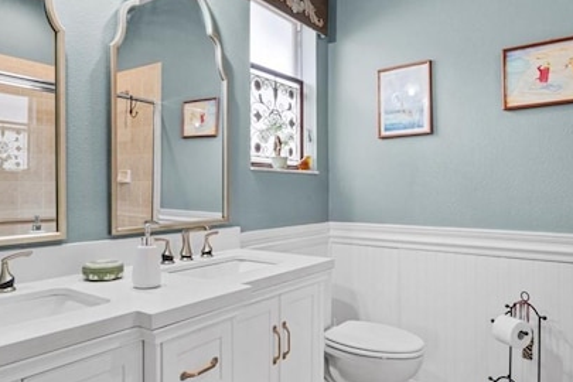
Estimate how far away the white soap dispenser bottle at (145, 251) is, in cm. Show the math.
Opposite edges: (146, 221), (146, 289)
Actual size ≈ 19.3 cm
Size in the image = 289 - 221 = 68 px
Focal length ≈ 460 px
Distance = focal length * actual size / size in the image = 460 * 19.3 / 68 = 130.6 cm
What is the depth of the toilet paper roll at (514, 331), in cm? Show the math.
Opposite edges: (491, 331), (532, 331)
Actual size ≈ 18.0 cm
Size in the image = 532 - 491 = 41 px
Distance = focal length * actual size / size in the image = 460 * 18.0 / 41 = 202.0 cm
